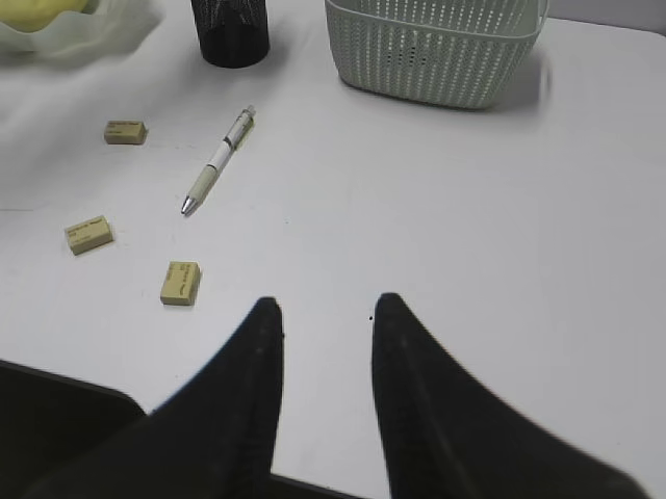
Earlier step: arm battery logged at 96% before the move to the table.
> distance camera the surface at x=303, y=32
579 millimetres
> Let me know the depth of the pen at pixel x=218, y=159.
448 millimetres
> The basket at pixel x=437, y=47 vs the surface at x=393, y=340: is the first one nearer the camera? Return a boolean.
false
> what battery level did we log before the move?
96%
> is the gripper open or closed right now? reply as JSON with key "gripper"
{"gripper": "open"}
> Does the surface at x=390, y=142 appear deeper in the image than the surface at x=211, y=285? Return a boolean.
true
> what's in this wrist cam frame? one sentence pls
A white table with three small tan blocks, a pen, a grey woven-look basket, a black cup-like container and something yellow on pale wrapping at the far edge, with dark gripper fingers in the foreground.
